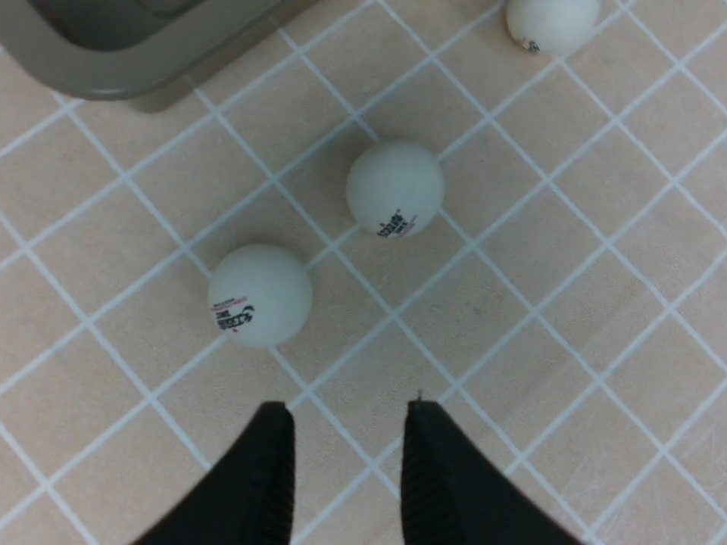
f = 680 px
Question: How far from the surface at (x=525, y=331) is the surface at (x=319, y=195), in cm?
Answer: about 10.6 cm

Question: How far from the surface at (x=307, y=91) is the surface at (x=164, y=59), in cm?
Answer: about 10.8 cm

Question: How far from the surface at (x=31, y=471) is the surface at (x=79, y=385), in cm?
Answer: about 3.5 cm

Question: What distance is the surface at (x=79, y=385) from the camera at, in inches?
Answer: about 10.2 in

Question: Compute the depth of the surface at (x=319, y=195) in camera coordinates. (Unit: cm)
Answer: about 29.4 cm

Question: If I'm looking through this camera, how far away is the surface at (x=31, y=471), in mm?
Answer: about 249 mm

